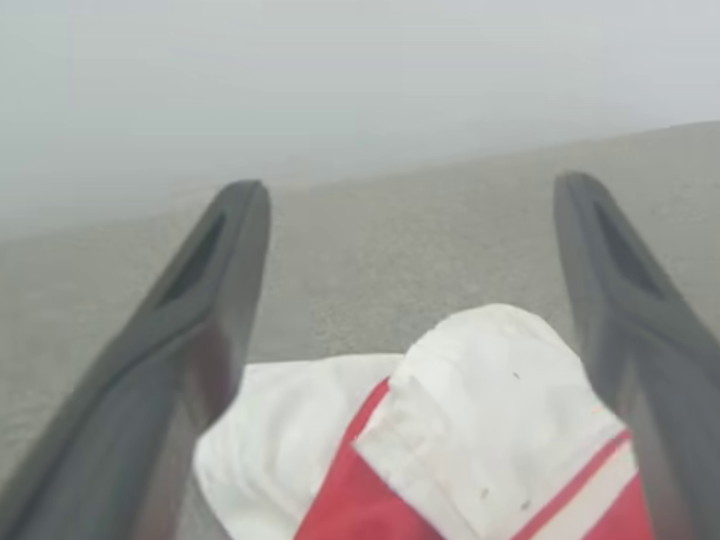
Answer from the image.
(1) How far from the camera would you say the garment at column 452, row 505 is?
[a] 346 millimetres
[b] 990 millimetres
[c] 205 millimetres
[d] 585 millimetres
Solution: [c]
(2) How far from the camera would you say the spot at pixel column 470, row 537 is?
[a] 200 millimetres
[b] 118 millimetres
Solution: [a]
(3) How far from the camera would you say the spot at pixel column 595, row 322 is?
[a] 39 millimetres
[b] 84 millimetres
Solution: [b]
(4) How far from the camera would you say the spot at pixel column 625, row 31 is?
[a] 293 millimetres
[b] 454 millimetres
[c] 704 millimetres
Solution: [c]
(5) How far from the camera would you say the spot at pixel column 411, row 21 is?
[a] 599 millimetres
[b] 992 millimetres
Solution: [a]
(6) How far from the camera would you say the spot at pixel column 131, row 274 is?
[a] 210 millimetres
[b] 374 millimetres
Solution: [b]
